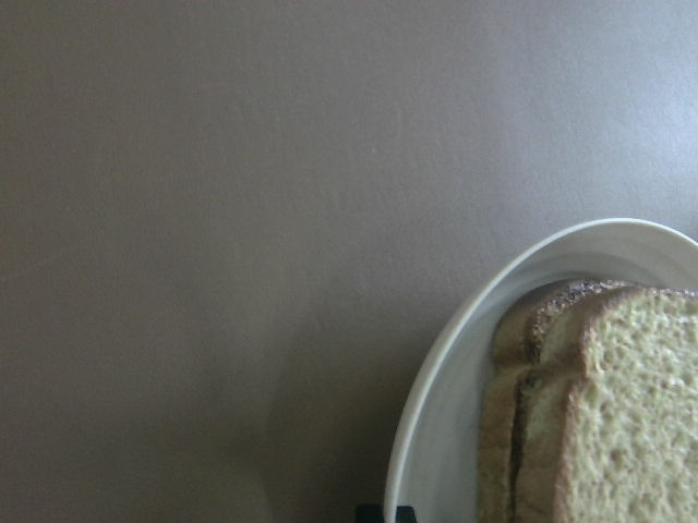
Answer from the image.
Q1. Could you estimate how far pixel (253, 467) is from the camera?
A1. 0.194m.

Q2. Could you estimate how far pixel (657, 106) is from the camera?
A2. 0.311m.

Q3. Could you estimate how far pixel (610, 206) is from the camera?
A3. 0.286m.

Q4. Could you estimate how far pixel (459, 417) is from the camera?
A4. 0.197m.

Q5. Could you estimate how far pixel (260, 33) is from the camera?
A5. 0.211m.

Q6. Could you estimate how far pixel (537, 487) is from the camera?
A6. 0.167m.

